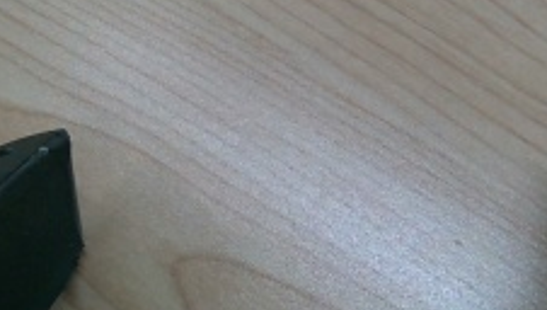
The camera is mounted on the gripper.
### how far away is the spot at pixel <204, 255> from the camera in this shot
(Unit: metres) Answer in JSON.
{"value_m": 0.098}

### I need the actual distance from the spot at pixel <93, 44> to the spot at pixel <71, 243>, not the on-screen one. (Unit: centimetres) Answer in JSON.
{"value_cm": 4.8}

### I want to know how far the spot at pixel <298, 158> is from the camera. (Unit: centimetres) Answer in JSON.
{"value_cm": 10.4}

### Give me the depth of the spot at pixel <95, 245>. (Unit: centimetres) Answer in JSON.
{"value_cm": 9.9}

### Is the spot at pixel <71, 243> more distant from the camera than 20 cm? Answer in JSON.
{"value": false}

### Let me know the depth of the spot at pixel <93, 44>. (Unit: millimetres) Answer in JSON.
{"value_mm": 115}

